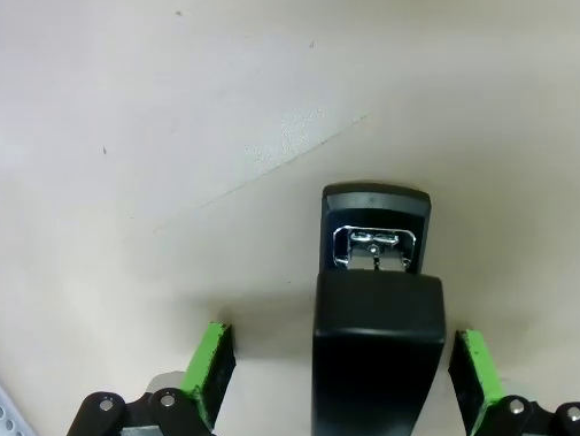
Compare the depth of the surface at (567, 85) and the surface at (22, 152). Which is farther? surface at (22, 152)
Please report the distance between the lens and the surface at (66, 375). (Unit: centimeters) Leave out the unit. 19.1
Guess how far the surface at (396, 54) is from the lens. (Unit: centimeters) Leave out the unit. 11.0
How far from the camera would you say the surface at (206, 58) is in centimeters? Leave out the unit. 11.9
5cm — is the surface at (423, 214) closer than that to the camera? No
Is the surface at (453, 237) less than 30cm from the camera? Yes
